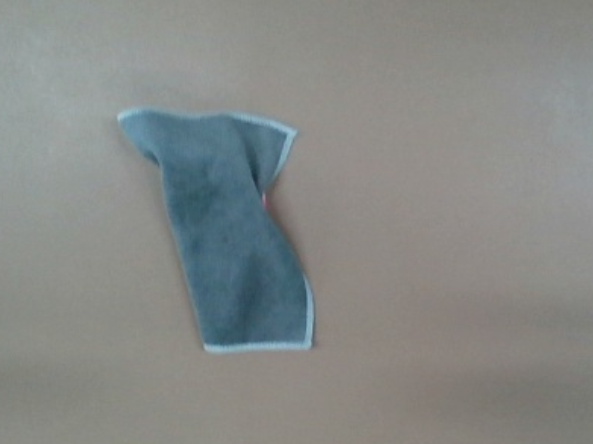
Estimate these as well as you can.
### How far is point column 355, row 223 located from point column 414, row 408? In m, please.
0.198 m

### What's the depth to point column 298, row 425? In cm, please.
58.4 cm

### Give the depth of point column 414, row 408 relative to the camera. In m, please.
0.576 m

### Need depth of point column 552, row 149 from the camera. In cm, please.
55.2 cm

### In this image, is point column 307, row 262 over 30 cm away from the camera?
Yes

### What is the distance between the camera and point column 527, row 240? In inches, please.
22.0 in

